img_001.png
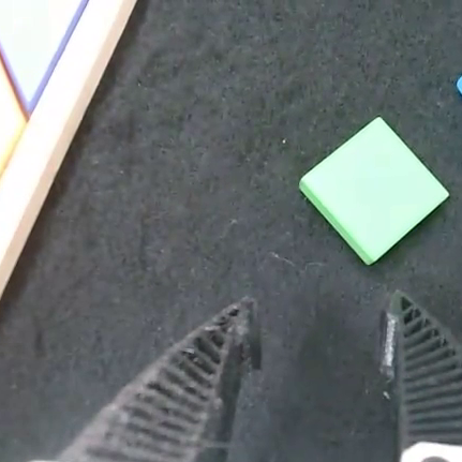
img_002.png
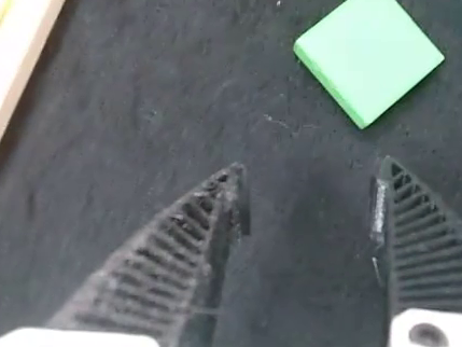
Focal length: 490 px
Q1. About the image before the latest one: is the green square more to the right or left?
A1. Right.

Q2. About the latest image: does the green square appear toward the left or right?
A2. Right.

